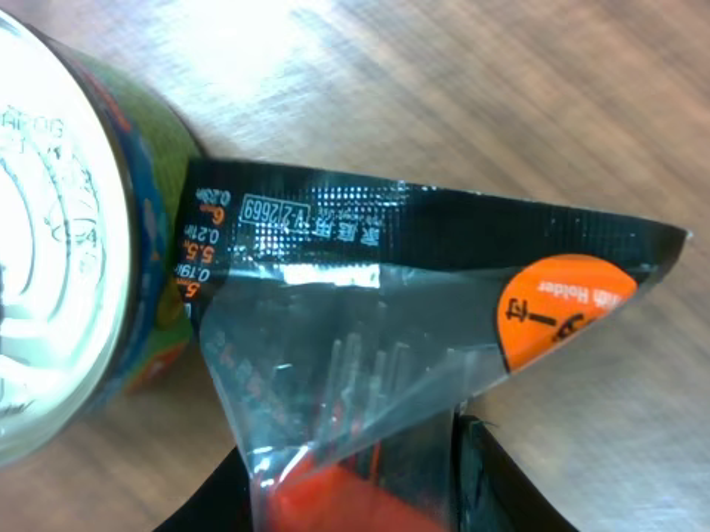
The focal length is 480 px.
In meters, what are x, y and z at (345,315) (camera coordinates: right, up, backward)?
(-0.001, -0.007, -0.070)

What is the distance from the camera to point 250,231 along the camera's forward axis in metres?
0.073

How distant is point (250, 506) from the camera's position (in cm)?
6.5

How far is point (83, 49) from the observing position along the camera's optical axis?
10.3cm

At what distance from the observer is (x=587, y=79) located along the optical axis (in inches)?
3.43

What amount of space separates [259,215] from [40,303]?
0.111ft

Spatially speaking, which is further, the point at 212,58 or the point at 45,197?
the point at 212,58

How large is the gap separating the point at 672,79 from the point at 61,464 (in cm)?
15.3

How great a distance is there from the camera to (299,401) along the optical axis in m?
0.071

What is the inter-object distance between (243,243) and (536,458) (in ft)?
0.237

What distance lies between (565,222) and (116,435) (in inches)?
4.13

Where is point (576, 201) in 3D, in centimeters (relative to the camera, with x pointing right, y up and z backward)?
(4.2, 1.2, -9.0)

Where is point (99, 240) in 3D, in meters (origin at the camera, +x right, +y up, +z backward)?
(-0.035, 0.004, -0.068)

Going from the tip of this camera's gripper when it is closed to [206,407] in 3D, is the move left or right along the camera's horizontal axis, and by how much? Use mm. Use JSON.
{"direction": "left", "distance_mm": 36}

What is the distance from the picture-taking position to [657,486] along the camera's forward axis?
0.092 m

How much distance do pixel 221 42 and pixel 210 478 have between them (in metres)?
0.081

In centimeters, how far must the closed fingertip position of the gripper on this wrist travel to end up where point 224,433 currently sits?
3.4

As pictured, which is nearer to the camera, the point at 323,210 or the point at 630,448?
the point at 323,210

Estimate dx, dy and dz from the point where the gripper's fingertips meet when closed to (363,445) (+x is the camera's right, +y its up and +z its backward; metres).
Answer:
(-0.002, 0.008, 0.024)

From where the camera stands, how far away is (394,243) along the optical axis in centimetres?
7.0

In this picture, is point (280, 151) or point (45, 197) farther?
point (280, 151)

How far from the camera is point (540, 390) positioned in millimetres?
94

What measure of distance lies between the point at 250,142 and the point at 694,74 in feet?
0.279

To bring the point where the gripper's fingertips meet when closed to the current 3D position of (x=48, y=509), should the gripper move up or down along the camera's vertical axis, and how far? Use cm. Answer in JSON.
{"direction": "down", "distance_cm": 2.3}

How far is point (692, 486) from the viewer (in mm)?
91
